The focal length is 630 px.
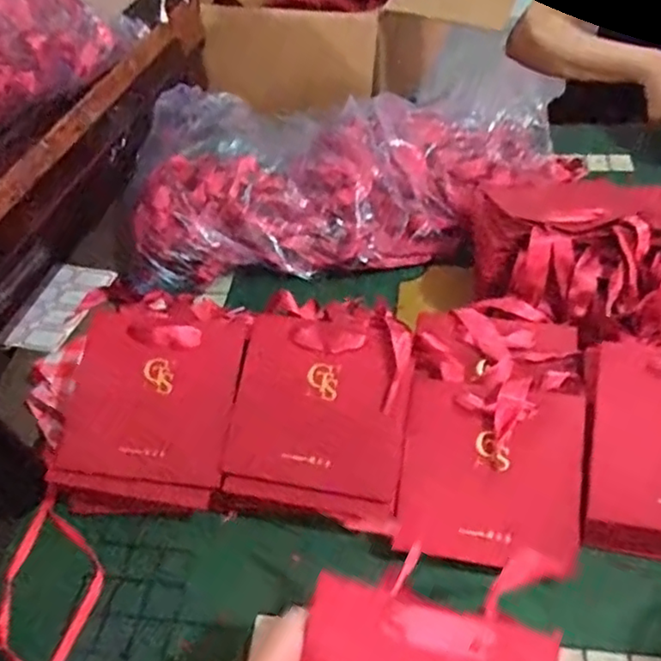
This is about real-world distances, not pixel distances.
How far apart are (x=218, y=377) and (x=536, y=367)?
0.896 ft

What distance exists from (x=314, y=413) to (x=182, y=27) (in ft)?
1.952

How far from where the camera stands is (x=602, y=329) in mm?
598

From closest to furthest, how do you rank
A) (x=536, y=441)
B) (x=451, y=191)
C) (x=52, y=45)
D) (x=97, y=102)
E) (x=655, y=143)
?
(x=536, y=441), (x=52, y=45), (x=97, y=102), (x=451, y=191), (x=655, y=143)

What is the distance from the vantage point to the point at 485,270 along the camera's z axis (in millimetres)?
639

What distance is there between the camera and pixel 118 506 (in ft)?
1.750

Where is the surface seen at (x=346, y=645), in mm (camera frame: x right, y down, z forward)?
(9, 172, 342)

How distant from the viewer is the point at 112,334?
0.557 metres

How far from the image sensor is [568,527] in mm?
475

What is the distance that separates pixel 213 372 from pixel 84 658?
242 millimetres

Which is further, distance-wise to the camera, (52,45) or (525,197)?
(525,197)

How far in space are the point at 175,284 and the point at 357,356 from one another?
0.288 m

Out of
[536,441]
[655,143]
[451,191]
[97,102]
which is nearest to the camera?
[536,441]

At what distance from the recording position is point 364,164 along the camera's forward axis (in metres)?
0.758

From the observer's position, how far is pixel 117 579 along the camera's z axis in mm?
515

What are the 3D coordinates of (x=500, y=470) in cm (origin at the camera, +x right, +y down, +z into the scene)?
(13.5, 11.2, 49.9)

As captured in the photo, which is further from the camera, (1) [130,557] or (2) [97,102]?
(2) [97,102]

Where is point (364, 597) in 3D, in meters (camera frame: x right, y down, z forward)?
(0.019, 0.148, 0.348)

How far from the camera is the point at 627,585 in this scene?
1.529 feet

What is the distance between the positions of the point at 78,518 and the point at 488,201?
1.793 ft

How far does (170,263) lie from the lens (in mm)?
720

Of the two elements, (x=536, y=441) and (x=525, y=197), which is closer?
(x=536, y=441)

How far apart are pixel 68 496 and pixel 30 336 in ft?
0.796
